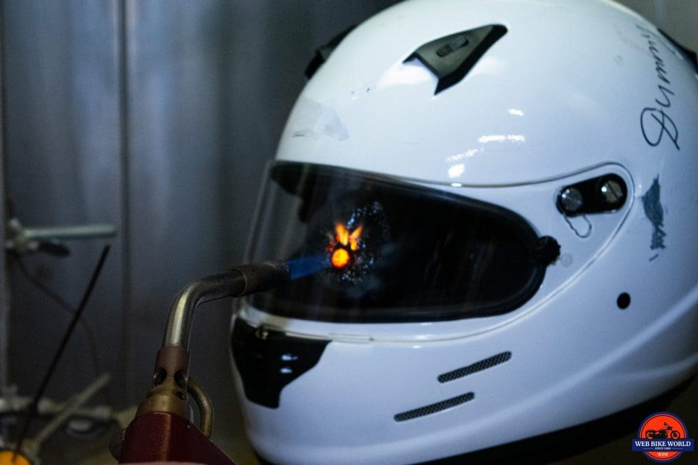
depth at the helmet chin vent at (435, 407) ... 24 inches
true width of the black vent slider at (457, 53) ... 1 inch
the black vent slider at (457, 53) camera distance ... 25 inches
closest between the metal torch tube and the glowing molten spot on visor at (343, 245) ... the metal torch tube
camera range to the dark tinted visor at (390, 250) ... 24 inches
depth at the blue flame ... 25 inches
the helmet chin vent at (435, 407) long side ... 2 inches
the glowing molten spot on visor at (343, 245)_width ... 1 inch
